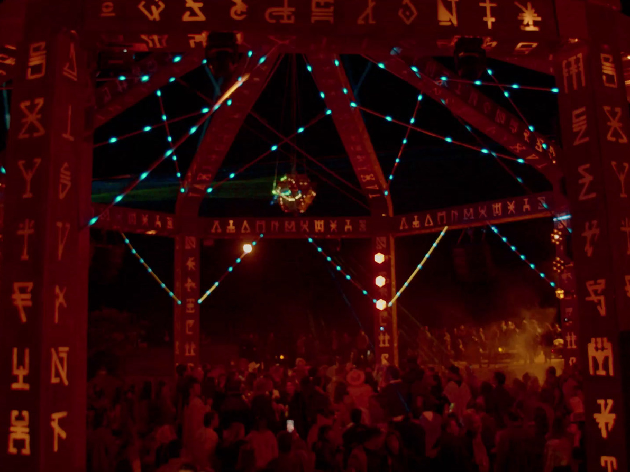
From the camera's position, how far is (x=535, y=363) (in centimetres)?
1859

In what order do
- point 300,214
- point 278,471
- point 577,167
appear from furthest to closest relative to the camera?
point 300,214
point 577,167
point 278,471

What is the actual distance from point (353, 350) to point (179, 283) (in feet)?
26.0

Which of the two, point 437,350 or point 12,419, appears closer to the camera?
point 12,419

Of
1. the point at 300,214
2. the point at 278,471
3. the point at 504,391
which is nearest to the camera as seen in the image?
the point at 278,471

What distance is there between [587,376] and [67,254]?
5.05 metres

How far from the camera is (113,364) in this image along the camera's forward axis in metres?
17.0

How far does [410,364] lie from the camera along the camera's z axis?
10.3 m

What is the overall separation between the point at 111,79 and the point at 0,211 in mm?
4780

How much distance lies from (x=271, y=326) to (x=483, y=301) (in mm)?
7115

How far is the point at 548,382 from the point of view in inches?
368

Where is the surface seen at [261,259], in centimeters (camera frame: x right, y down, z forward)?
(-183, 81, 2131)

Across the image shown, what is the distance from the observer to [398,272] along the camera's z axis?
2070cm

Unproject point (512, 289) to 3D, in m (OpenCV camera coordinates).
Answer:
(6.40, 1.75, 20.44)

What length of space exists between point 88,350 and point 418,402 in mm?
12646

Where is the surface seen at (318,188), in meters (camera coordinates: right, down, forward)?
(0.11, -1.50, 19.94)

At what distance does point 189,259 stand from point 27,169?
7.68 m

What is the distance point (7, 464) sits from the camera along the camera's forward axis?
17.3 ft

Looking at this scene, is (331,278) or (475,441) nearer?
(475,441)

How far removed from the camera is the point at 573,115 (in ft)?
21.2

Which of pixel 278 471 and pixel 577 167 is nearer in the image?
pixel 278 471

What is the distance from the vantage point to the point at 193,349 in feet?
42.5

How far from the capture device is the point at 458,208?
12866 millimetres
